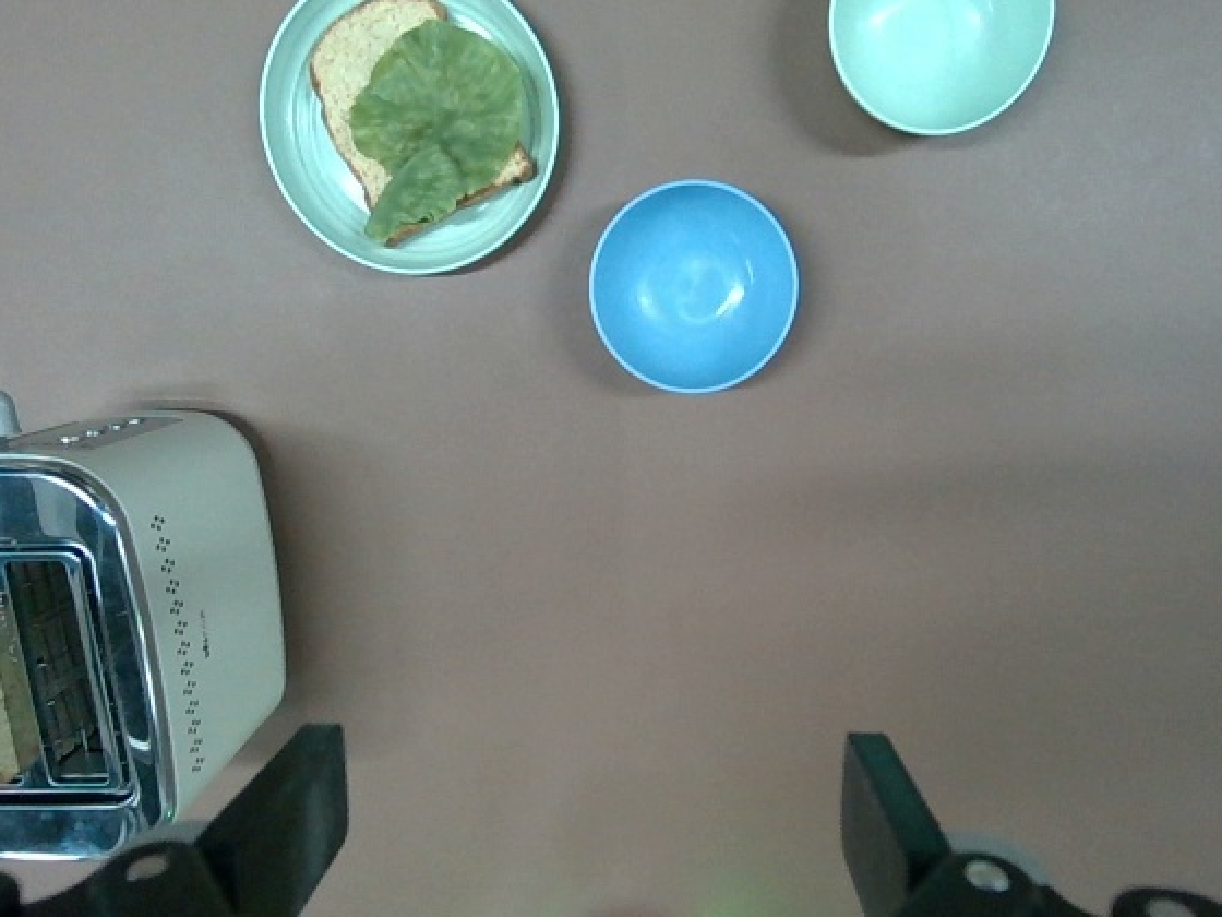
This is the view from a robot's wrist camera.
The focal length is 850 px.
At what distance from the camera does the paler mint-green bowl at pixel (939,25) appear? I need it in millimetres. Reply in plain English.
The paler mint-green bowl at pixel (939,25) is at a depth of 544 millimeters.
At what distance from the camera does the green plate appear? I need it in millimetres. Reply in plain English.
The green plate is at a depth of 571 millimeters.
At what distance from the camera does the blue bowl at pixel (692,280) appear? I need it in millimetres. Reply in plain English.
The blue bowl at pixel (692,280) is at a depth of 582 millimeters.
